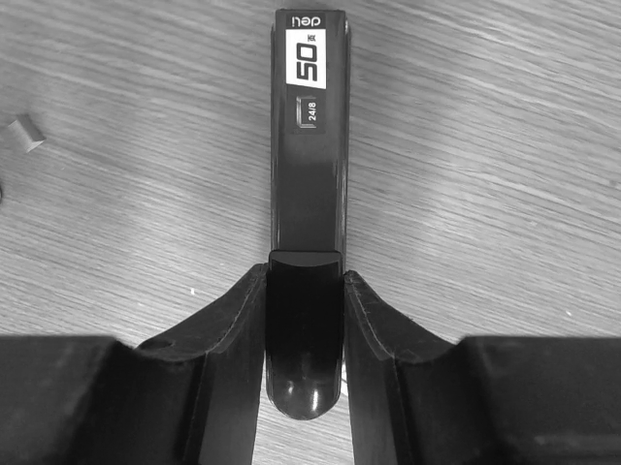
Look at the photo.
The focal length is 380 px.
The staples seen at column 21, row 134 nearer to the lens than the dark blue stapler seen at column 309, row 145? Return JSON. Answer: {"result": false}
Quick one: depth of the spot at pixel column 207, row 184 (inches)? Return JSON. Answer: {"result_in": 7.1}
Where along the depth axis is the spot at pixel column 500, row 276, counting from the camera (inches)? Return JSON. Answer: {"result_in": 7.2}
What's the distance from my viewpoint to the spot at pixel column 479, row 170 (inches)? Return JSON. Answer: {"result_in": 6.6}
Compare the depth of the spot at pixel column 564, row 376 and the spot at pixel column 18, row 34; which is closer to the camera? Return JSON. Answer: {"result": "spot at pixel column 564, row 376"}
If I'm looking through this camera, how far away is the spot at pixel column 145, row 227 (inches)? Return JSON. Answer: {"result_in": 7.5}
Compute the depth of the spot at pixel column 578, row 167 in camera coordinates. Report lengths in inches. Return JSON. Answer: {"result_in": 6.5}
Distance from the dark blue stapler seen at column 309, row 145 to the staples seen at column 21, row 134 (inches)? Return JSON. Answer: {"result_in": 5.8}
